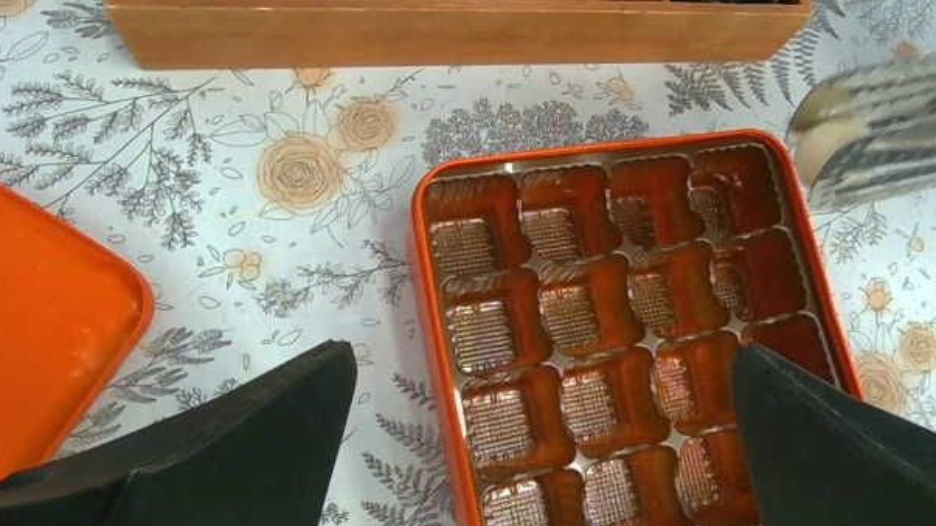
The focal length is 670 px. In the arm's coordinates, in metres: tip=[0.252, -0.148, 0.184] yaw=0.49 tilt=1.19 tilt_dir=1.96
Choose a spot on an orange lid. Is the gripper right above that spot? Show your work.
Orange lid: at (20, 307)
Going straight down, the gripper lands at: (471, 409)
Gap right in the image: about -0.186 m
Gap up in the image: about 0.040 m
Image right, in the arm's axes = (cos(yaw), sin(yaw)) = (cos(0.49), sin(0.49)) = (0.882, 0.471)
Image up, in the arm's axes = (-sin(yaw), cos(yaw)) = (-0.471, 0.882)
Move = gap right * image right + gap up * image up = -0.186 * (0.882, 0.471) + 0.040 * (-0.471, 0.882) = (-0.183, -0.052) m
New position = tip + move = (0.252, -0.148) + (-0.183, -0.052) = (0.069, -0.200) m
Length of the move = sqrt((-0.183)^2 + (-0.052)^2) = 0.190 m
Lined up (within 0.02 m)? 0.190 >= 0.02, so no
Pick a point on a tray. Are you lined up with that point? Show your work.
Tray: at (615, 258)
Going straight down, the gripper lands at: (471, 409)
Gap right in the image: about 0.069 m
Gap up in the image: about 0.076 m
Image right, in the arm's axes = (cos(yaw), sin(yaw)) = (cos(0.49), sin(0.49)) = (0.882, 0.471)
Image up, in the arm's axes = (-sin(yaw), cos(yaw)) = (-0.471, 0.882)
Move = gap right * image right + gap up * image up = 0.069 * (0.882, 0.471) + 0.076 * (-0.471, 0.882) = (0.025, 0.100) m
New position = tip + move = (0.252, -0.148) + (0.025, 0.100) = (0.277, -0.048) m
Length of the move = sqrt(0.025^2 + 0.100^2) = 0.103 m
Lined up (within 0.02 m)? 0.103 >= 0.02, so no
